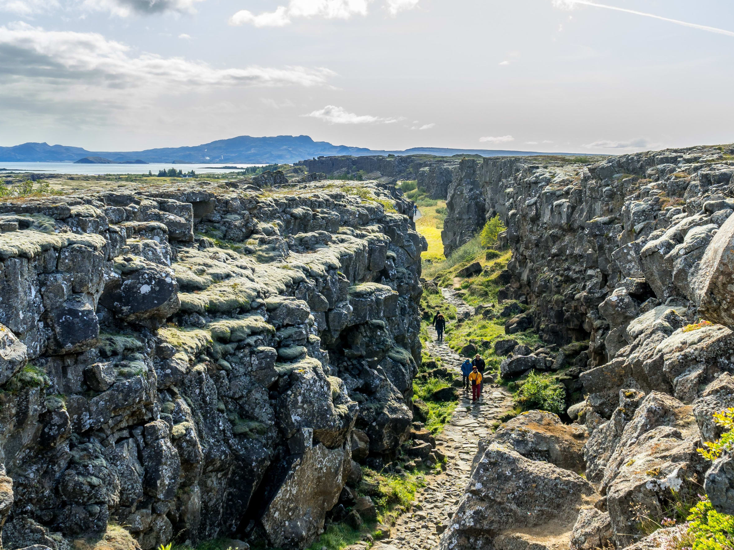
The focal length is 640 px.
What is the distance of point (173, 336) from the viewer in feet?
77.8

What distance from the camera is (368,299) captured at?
39.5 m

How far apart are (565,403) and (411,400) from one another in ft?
29.8

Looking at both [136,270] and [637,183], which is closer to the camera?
[136,270]

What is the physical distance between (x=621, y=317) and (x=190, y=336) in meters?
18.0

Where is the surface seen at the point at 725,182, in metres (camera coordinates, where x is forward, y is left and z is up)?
(31.74, -18.70, 4.80)

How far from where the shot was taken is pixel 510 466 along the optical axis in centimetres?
1628

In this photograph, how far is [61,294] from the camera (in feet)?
66.2

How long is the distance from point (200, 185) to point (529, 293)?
31981 mm

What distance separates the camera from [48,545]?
16744mm

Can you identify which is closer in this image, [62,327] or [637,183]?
[62,327]

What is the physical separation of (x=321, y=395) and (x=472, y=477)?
34.9 feet

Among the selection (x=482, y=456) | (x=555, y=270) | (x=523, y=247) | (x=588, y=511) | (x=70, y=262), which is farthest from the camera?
(x=523, y=247)

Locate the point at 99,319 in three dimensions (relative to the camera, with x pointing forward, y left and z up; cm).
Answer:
(2230, 901, -144)

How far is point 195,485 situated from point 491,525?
10.8 m

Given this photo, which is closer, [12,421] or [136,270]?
[12,421]

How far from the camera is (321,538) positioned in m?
24.7

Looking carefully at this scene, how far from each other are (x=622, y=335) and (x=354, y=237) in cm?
2510

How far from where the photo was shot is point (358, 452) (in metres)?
30.8

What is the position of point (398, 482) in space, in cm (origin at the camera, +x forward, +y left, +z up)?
(2978, -151, -944)

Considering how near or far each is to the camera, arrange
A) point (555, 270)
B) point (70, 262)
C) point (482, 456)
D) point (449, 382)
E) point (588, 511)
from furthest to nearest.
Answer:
point (555, 270)
point (449, 382)
point (70, 262)
point (482, 456)
point (588, 511)

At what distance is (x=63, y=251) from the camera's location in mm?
20791

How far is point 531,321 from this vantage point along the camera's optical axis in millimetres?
53880
